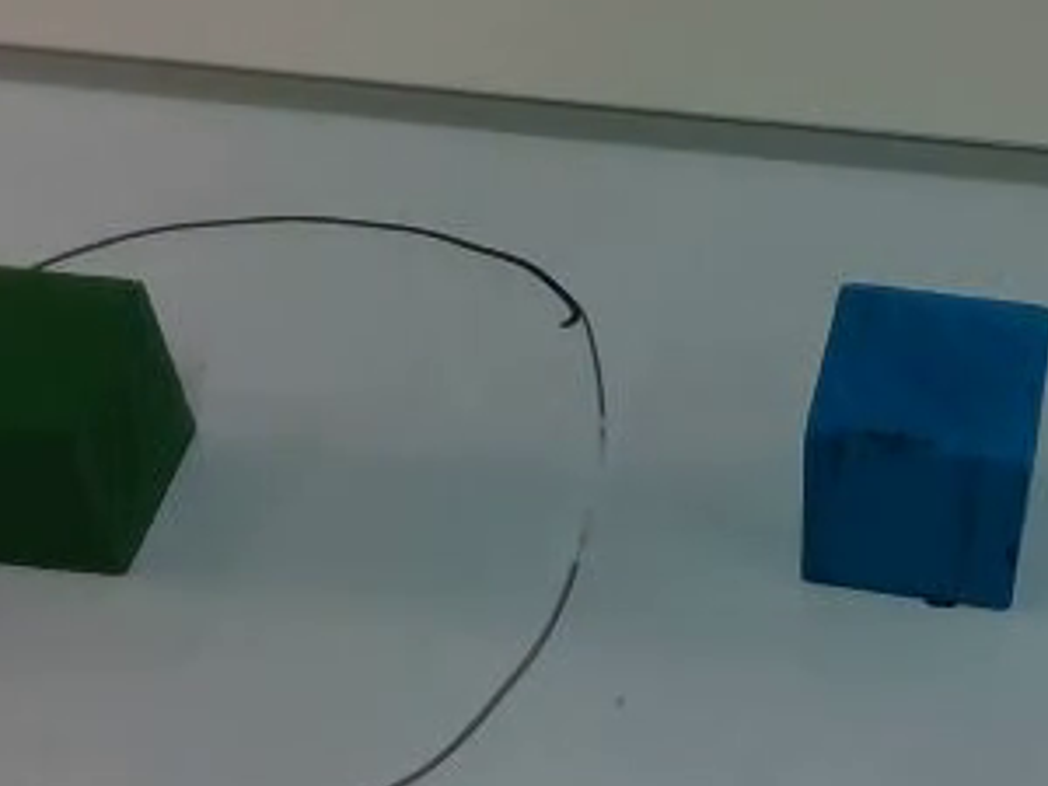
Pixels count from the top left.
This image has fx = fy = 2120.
Measured in 3D, the distance from the blue cube near 927,445 to the green cube near 15,410 is 19.6 cm.
From the viewpoint of this photo, the green cube near 15,410 is 46.1 cm away.
The width across the blue cube near 927,445 works out to 5.0 cm.
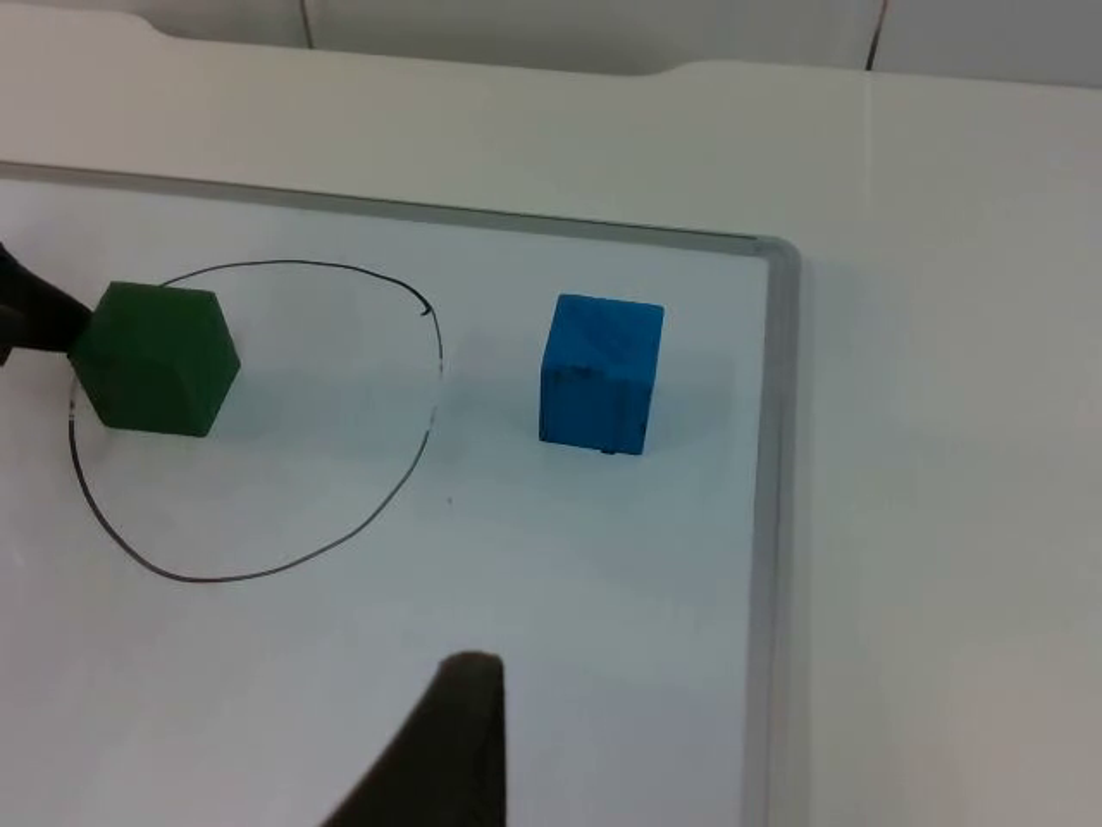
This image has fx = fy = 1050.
Measured in 3D, the distance from the circle near 414,450 to the blue cube near 601,371 is 10.1 cm.
From the viewpoint of this photo, the blue cube near 601,371 is 45.5 cm away.
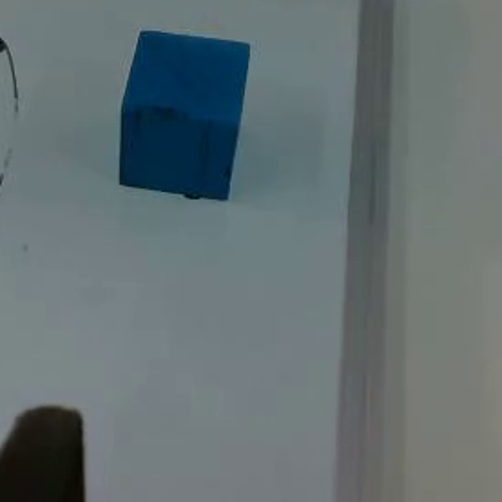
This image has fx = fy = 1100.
From the viewpoint of this photo, the blue cube is 45.6 cm away.
